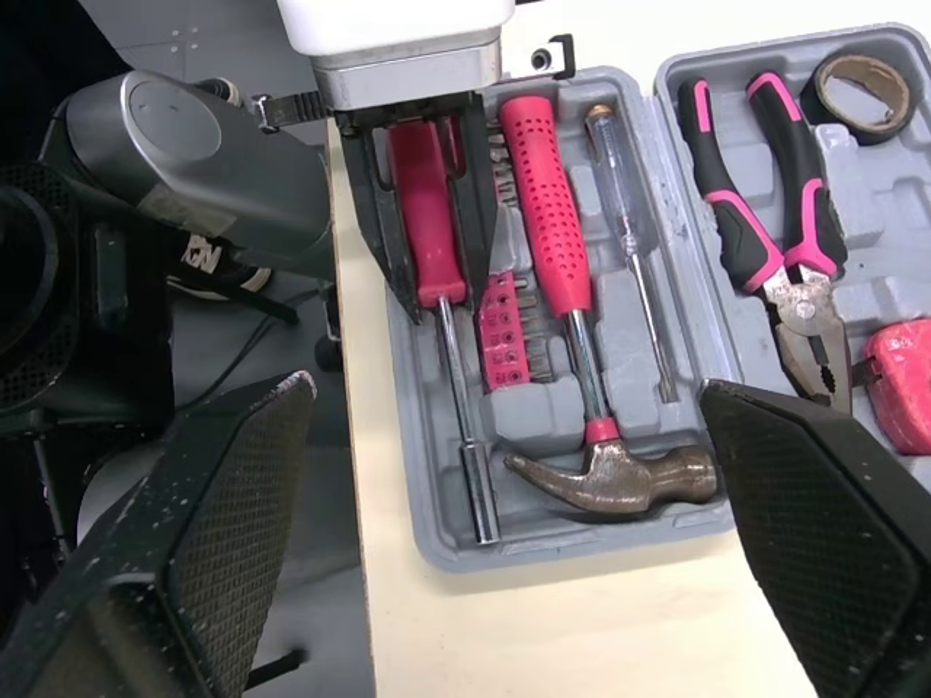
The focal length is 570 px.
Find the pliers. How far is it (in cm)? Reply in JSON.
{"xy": [793, 277], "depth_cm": 22.6}
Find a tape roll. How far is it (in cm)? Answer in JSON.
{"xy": [880, 109], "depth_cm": 24.8}
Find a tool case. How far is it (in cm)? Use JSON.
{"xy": [716, 330], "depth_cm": 21.5}
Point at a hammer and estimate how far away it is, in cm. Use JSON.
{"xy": [618, 483], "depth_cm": 20.2}
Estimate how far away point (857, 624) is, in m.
0.063
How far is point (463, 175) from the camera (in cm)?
18.9
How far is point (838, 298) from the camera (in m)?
0.224
